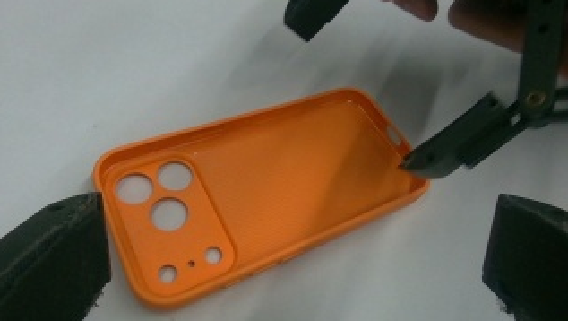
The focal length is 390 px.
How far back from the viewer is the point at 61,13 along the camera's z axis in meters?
0.232

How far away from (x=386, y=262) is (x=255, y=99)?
0.367 feet

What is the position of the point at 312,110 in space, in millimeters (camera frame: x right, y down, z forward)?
(16, -28, 223)

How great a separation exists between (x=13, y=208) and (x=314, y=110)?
6.13 inches

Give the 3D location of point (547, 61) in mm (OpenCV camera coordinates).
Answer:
(84, -31, 131)

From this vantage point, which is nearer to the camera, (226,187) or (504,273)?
(504,273)

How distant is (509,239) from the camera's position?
3.33 inches

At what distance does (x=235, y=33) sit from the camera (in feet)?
0.827

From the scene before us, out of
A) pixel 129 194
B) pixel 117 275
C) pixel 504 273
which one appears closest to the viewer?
pixel 504 273

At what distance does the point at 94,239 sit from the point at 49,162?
121 mm

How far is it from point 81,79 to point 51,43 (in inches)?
1.34

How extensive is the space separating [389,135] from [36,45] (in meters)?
0.204

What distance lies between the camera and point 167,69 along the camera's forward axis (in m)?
0.223

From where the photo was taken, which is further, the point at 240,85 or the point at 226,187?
the point at 240,85

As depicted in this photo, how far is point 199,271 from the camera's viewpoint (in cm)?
15.7

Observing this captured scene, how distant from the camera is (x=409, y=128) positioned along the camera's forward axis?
0.235 m

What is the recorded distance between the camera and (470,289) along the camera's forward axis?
7.18 inches

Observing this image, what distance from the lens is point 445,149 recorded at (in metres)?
0.142

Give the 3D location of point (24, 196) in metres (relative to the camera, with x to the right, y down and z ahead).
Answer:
(-0.114, 0.016, 0.163)

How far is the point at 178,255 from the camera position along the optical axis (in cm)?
15.9

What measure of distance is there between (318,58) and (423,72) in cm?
7.3

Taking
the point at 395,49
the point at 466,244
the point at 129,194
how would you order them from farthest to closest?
1. the point at 395,49
2. the point at 466,244
3. the point at 129,194

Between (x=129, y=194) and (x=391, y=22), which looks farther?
(x=391, y=22)
